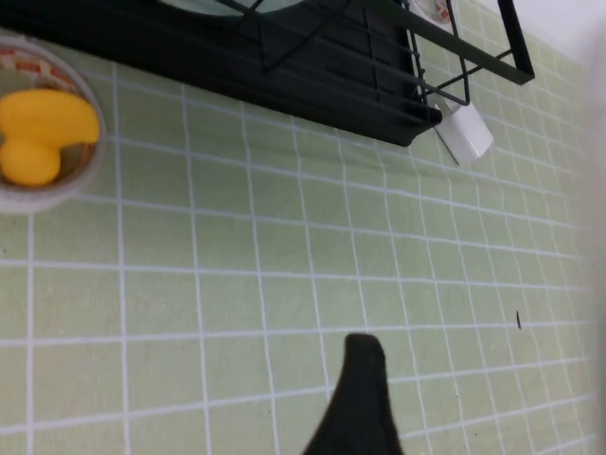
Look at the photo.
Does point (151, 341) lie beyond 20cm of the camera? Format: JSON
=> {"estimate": true}
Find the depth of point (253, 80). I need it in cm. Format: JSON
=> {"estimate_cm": 42.9}
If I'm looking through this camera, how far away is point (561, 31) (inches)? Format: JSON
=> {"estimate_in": 33.6}
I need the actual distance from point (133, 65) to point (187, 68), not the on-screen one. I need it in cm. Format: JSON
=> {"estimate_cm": 3.5}
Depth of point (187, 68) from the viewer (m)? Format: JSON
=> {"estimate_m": 0.401}
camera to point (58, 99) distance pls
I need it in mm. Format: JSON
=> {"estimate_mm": 302}
